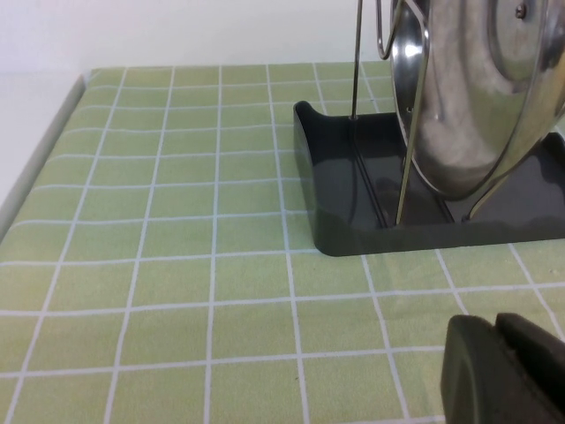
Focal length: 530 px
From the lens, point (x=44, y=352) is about 30.6 cm away.
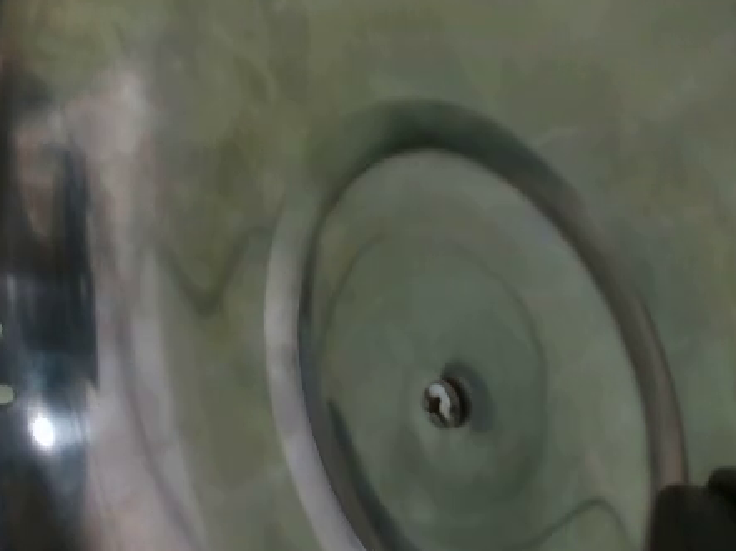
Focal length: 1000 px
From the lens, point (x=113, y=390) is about 24.1 cm away.
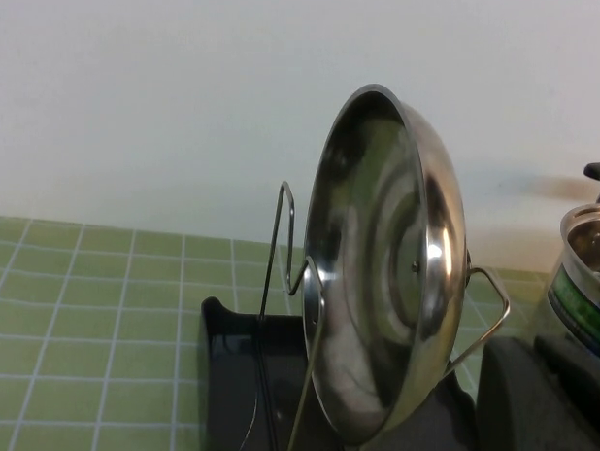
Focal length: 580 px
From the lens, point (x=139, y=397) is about 43.0 cm away.
